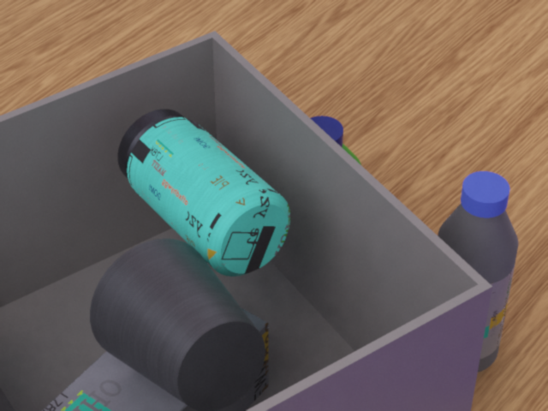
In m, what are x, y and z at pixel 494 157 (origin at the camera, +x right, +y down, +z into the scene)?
(0.185, -0.041, 1.077)

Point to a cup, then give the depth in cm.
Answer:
[177, 324], 73.7 cm

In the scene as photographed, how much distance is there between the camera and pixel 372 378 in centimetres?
72.2

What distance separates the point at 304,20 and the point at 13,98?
28.4 cm

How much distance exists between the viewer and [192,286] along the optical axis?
75.7cm

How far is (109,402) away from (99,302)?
6.9cm

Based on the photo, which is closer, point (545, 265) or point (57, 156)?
point (57, 156)

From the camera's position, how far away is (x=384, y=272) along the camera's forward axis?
83.4cm

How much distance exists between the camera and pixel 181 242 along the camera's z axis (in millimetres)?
801

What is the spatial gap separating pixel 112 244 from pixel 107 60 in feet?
0.826

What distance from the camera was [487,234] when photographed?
826mm

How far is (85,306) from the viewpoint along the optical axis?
0.952 metres

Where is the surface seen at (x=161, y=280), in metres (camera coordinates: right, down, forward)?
(-0.067, 0.045, 0.762)

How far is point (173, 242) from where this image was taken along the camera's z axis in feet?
2.608

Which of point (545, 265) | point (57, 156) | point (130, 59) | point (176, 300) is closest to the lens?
point (176, 300)

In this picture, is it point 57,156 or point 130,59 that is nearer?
point 57,156

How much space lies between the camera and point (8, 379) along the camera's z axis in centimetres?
90.3

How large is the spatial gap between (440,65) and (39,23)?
1.243 ft
